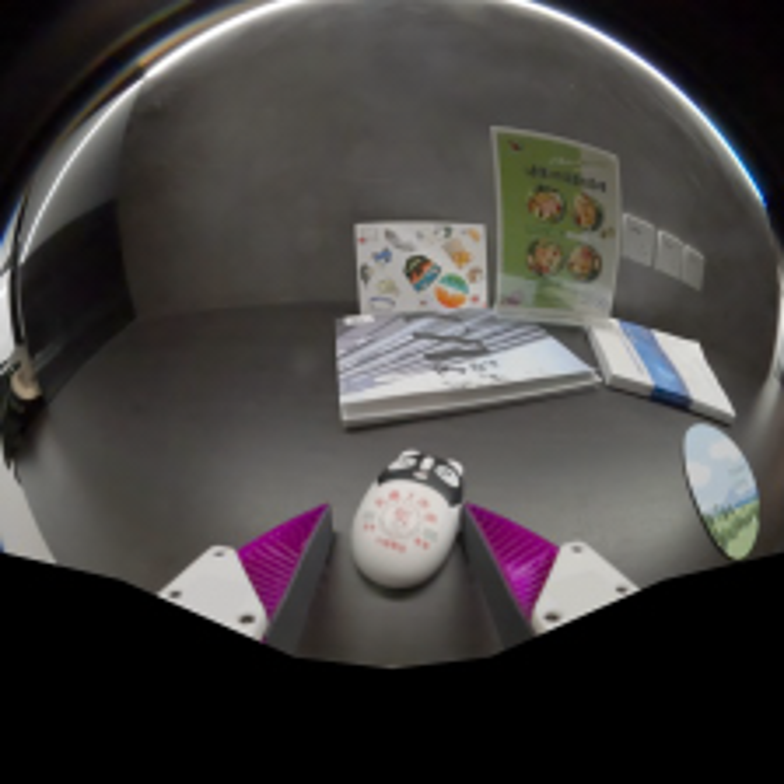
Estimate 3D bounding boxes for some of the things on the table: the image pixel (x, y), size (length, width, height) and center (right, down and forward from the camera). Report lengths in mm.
- white panda computer mouse: [404, 530], [95, 59, 36], [12, 80, 181] mm

